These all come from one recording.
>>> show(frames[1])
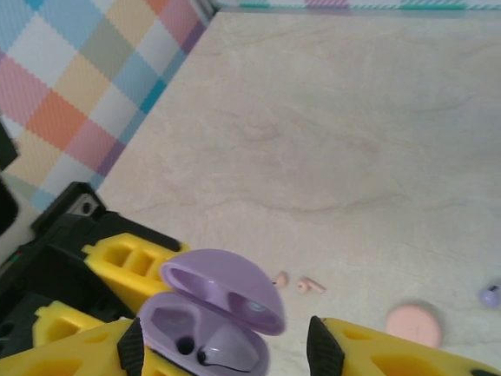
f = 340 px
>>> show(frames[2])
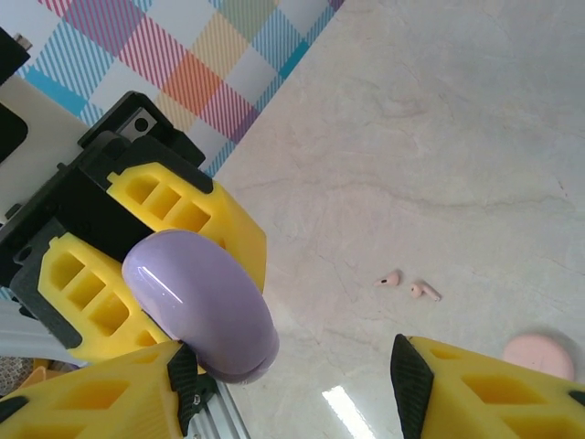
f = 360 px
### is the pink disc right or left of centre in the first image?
Right.

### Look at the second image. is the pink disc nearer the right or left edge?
Right.

